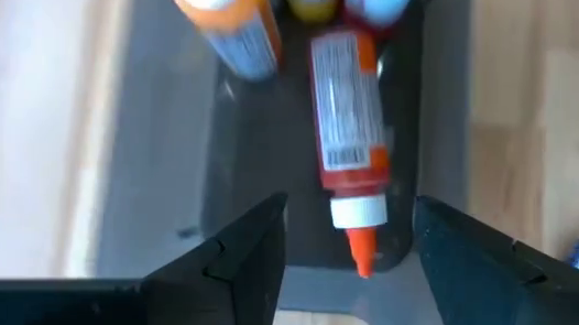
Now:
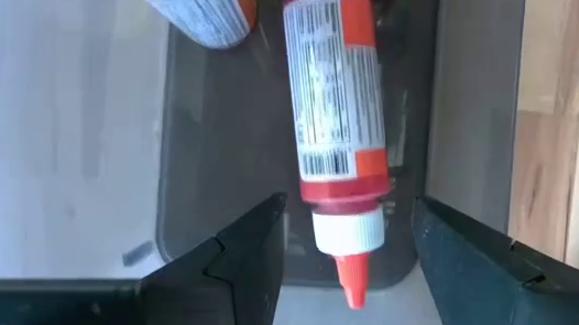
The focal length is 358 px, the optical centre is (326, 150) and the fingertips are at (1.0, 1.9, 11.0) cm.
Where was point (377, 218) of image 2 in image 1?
[381, 201]
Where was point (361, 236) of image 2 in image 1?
[369, 214]
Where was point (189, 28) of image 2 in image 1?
[236, 64]
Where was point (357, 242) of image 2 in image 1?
[366, 219]
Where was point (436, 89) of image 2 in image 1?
[425, 109]
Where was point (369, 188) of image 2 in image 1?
[375, 175]
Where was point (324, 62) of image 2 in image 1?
[342, 83]
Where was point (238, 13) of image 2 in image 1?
[271, 54]
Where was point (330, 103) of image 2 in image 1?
[349, 112]
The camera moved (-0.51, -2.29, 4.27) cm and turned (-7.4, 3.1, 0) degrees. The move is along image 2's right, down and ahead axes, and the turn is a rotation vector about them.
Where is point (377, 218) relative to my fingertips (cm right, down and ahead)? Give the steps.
In image 1: (381, 201)
Lens distortion: small
Without the rotation = (381, 201) rotated by (7.4, -3.1, 0) degrees = (361, 154)
Disparity in y = 154 - 218 = -64 px
Pixels from centre = 154 - 150 = 4 px
Depth = (focal length * move down - pixels from centre * move ahead) / disparity = (358 * (-2.29) - 4 * 4.27) / (-64) = (-819.82 - 17.08) / (-64) = -836.9 / (-64) = 13.1 cm
Right of the camera = (x - centre x) * depth / focal length = (377 - 326) * 13.1 / 358 = 1.9 cm
Down from the camera = (y - centre y) * depth / focal length = (218 - 150) * 13.1 / 358 = 2.5 cm
Offset = (right, down, depth) - fingertips = (1.9, 2.5, 13.1) - (1.0, 1.9, 11.0) = (0.9, 0.6, 2.1) cm
Between the fingers? no
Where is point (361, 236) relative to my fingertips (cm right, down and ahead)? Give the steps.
In image 1: (369, 214)
Lens distortion: small
Without the rotation = (369, 214) rotated by (7.4, -3.1, 0) degrees = (349, 167)
Disparity in y = 167 - 236 = -69 px
Pixels from centre = 167 - 150 = 17 px
Depth = (focal length * move down - pixels from centre * move ahead) / disparity = (358 * (-2.29) - 17 * 4.27) / (-69) = (-819.82 - 72.59) / (-69) = -892.41 / (-69) = 12.9 cm
Right of the camera = (x - centre x) * depth / focal length = (361 - 326) * 12.9 / 358 = 1.3 cm
Down from the camera = (y - centre y) * depth / focal length = (236 - 150) * 12.9 / 358 = 3.1 cm
Offset = (right, down, depth) - fingertips = (1.3, 3.1, 12.9) - (1.0, 1.9, 11.0) = (0.3, 1.2, 1.9) cm
Between the fingers? maybe
